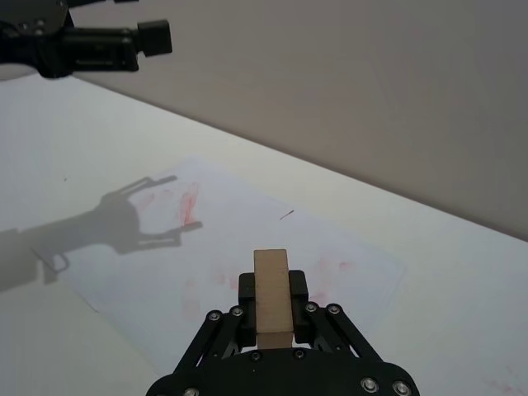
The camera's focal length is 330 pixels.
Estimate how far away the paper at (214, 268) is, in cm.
33.2
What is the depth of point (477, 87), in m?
0.321
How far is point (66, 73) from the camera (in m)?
0.206
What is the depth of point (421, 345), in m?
0.261
